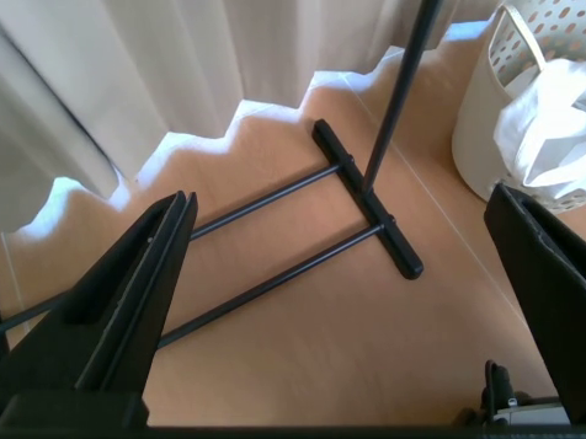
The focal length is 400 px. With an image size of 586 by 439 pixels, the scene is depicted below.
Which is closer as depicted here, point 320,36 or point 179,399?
point 179,399

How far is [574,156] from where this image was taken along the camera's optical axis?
531 mm

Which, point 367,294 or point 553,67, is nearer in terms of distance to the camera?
point 553,67

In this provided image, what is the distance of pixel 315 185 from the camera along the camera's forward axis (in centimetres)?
88.7

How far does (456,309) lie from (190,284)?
1.698 feet

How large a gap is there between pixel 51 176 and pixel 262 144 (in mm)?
429

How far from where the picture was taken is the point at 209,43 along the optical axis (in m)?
0.706

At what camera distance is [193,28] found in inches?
25.46

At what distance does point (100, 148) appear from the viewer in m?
0.732

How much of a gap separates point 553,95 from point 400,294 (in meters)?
0.431

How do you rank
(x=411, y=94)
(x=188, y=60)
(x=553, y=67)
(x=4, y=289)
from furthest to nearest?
1. (x=411, y=94)
2. (x=4, y=289)
3. (x=188, y=60)
4. (x=553, y=67)

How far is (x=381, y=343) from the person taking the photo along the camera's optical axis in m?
0.750

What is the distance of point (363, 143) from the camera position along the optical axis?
933 mm

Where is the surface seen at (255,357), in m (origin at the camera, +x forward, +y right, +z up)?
(0.744, -0.068, -0.250)

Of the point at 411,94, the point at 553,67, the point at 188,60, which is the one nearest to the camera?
the point at 553,67

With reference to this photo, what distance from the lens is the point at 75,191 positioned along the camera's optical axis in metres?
0.882

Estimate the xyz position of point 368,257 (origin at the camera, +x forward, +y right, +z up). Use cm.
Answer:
(81.8, 15.3, -7.6)

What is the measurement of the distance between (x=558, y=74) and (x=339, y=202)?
45.6 centimetres

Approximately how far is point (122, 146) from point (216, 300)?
337mm

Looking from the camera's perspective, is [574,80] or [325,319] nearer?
[574,80]

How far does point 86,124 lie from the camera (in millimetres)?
663

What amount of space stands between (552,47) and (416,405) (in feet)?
2.540

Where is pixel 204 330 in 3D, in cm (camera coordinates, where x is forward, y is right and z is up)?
(76.6, -16.3, -20.6)
